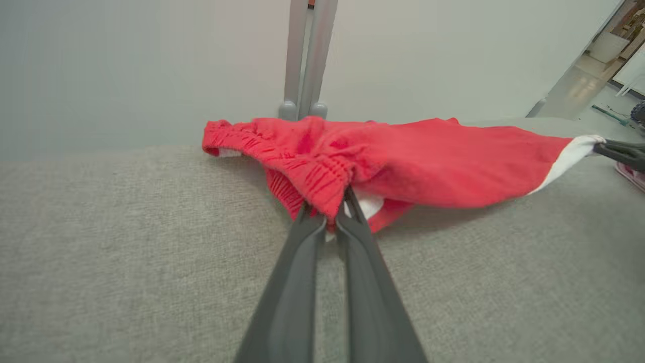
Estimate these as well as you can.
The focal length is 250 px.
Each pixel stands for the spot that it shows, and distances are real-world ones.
Between pixel column 435, row 217 and pixel column 209, row 25, how far is it? Roughly is fine. Reply in plain English.
Answer:
The distance is about 42 cm.
Is pixel column 435, row 217 more in the foreground than pixel column 499, row 293? (yes/no)
Answer:
No
How far is pixel column 282, row 102 from me, looking through this camera? Roughly is fine. Reply in plain English.
Answer:
51 cm.
camera to pixel column 573, row 201 distance pls
Roughly is fine. Reply in plain English.
Answer:
Roughly 24 cm.
Compute the norm of the vector from pixel column 573, row 201 to pixel column 106, row 302. Roughly is fine. Reply in plain English.
Answer:
That's roughly 38 cm.
depth of pixel column 106, row 302
Roughly is fine. Reply in plain English.
Answer:
11 cm from the camera.
which is nearer, pixel column 209, row 25 or pixel column 570, row 324
Reply in plain English.
Answer:
pixel column 570, row 324
